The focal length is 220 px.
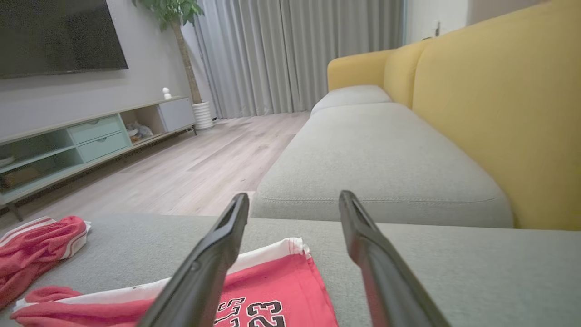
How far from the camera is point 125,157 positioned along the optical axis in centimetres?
246.6

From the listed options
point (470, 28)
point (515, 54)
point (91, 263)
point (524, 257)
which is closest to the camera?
point (524, 257)

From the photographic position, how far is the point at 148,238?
1.226 feet

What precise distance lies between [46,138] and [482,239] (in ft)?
8.725

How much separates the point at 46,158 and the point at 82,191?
0.402 meters

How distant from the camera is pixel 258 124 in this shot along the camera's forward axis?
313.3cm

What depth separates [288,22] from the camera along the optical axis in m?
3.156

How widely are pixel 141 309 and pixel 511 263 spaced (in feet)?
1.247

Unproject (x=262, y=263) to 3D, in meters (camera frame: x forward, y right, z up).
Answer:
(0.246, -0.032, -0.089)

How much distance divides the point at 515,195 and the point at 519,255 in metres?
0.296

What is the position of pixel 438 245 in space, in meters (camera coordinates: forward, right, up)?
(0.272, 0.181, -0.078)

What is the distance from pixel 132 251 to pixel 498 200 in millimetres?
663

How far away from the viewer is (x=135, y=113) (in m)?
2.525

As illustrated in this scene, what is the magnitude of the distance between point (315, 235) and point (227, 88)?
4.009 meters

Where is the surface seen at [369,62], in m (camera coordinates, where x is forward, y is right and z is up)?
(2.417, 0.857, 1.305)

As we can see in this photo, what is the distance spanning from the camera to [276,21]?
10.423 feet

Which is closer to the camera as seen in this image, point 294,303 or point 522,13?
point 294,303

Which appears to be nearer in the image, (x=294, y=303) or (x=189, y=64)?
(x=294, y=303)

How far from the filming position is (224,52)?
3.528m

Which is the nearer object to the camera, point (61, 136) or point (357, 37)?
point (61, 136)

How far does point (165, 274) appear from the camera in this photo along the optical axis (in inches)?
11.17

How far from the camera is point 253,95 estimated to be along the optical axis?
3742 mm

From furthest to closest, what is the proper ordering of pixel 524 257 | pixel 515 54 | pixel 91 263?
pixel 515 54
pixel 91 263
pixel 524 257
